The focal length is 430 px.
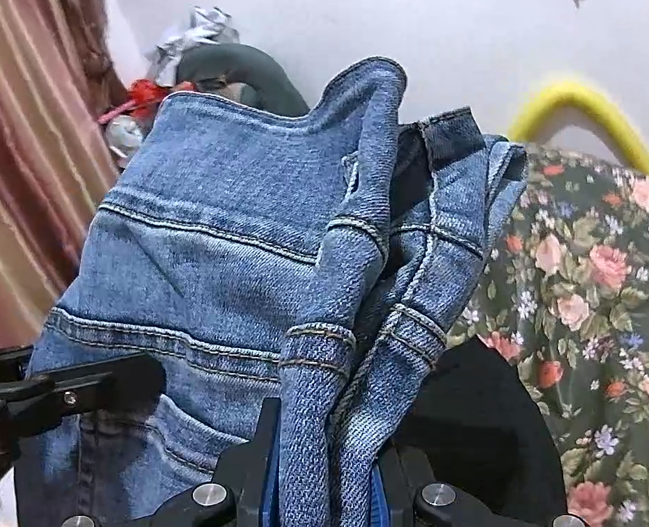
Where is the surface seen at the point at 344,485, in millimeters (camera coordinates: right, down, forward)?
(5, 48, 84)

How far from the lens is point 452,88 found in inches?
47.80

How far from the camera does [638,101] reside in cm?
91.4

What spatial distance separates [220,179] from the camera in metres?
0.167

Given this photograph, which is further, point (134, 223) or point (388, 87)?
point (134, 223)

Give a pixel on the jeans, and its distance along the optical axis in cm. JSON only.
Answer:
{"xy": [217, 236], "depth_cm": 15.2}

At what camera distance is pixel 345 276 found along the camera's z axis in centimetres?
10.2

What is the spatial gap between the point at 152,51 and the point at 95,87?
0.311 meters

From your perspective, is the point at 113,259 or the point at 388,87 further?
the point at 113,259

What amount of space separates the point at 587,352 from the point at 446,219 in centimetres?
32.6

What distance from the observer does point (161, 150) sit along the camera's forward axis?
0.609 feet

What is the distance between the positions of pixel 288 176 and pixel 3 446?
0.138 metres

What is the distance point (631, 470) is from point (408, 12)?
129.7 cm

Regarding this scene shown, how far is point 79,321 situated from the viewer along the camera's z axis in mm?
157

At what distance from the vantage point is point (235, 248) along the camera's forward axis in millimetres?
149

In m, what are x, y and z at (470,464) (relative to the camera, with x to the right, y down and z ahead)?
(0.116, 0.155, 0.296)

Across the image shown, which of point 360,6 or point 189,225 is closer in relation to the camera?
point 189,225

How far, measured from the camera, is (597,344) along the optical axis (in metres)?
0.338
